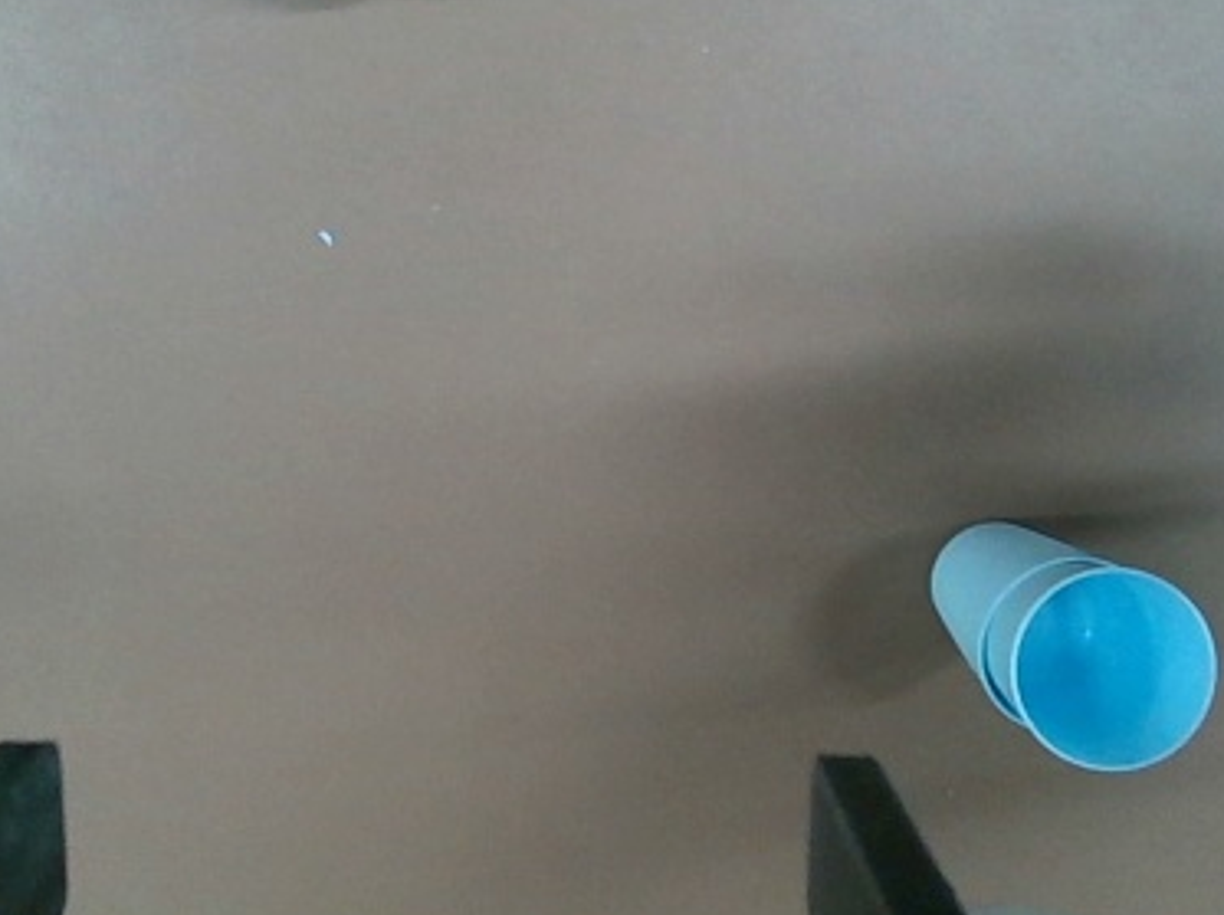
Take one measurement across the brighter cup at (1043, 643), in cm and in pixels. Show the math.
Real span ~ 11.8 cm
Endpoints: (937, 605), (1208, 704)
Span in pixels = sqrt((1208 - 937)**2 + (704 - 605)**2) = 289 px
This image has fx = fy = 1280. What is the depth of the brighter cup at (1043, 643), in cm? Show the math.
Depth = focal length * real span / span in pixels = 1280 * 11.8 / 289 = 52.3 cm
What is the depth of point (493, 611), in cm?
59.2
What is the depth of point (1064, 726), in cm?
49.9
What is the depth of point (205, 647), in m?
0.589
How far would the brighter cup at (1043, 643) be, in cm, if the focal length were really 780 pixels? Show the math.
Depth = focal length * real span / span in pixels = 780 * 11.8 / 289 = 31.8 cm
